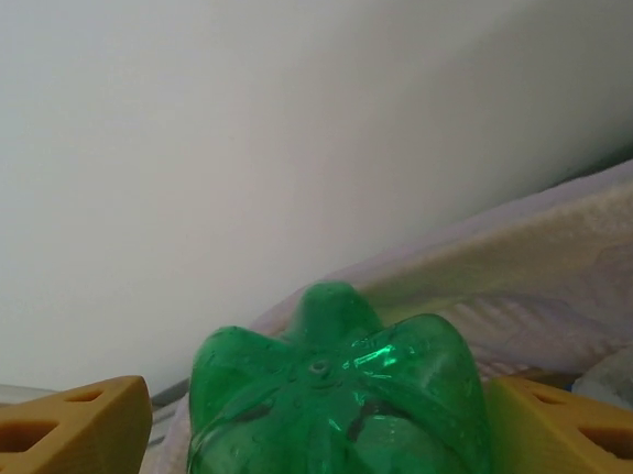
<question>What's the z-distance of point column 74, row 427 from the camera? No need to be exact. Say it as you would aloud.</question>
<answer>Three inches</answer>
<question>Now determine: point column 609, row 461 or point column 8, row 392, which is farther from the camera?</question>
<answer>Point column 8, row 392</answer>
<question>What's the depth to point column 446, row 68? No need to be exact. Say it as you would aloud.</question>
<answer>Twelve inches</answer>
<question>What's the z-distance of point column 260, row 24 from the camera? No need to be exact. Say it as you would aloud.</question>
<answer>Ten inches</answer>
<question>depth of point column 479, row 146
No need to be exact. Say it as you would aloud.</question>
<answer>Fifteen inches</answer>
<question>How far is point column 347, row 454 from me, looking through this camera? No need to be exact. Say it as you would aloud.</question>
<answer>Three inches</answer>
